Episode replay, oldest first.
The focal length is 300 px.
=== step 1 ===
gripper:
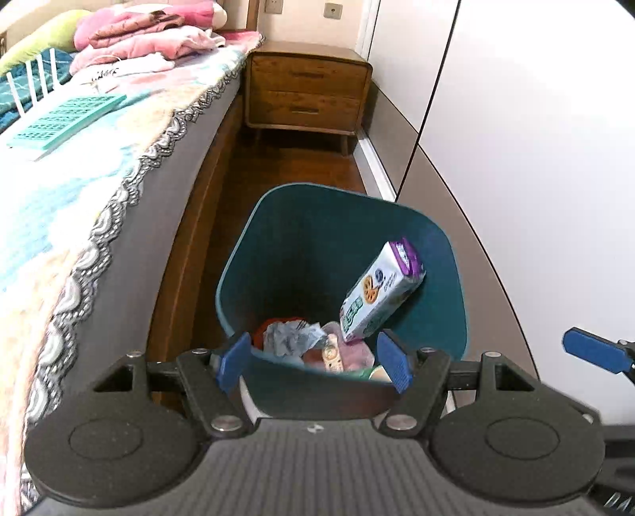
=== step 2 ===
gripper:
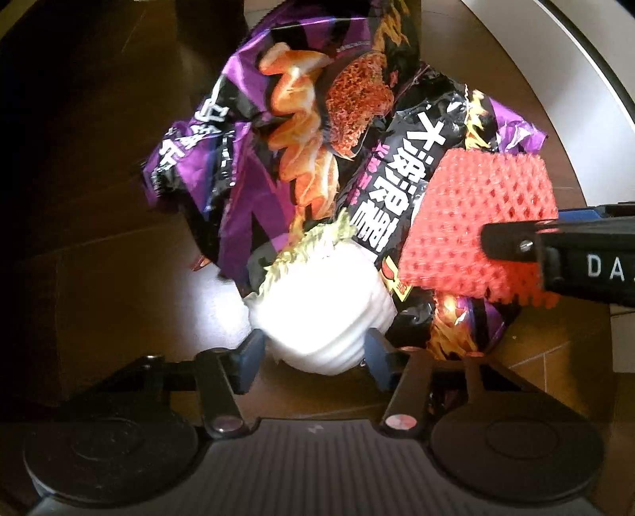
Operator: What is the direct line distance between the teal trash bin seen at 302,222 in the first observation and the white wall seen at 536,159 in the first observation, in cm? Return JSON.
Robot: {"answer_cm": 36.1}
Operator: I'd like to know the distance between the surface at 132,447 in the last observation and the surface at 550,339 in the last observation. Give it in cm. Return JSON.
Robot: {"answer_cm": 26.0}
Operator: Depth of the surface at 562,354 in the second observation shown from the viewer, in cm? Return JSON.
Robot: {"answer_cm": 17.2}
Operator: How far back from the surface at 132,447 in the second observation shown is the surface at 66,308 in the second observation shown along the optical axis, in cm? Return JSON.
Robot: {"answer_cm": 14.5}
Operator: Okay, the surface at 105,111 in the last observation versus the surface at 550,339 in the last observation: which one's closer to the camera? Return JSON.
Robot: {"answer": "surface at 550,339 in the last observation"}
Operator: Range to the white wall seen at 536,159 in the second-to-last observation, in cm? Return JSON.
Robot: {"answer_cm": 33.2}
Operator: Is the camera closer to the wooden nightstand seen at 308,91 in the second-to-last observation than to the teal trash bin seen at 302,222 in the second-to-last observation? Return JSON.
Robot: {"answer": false}
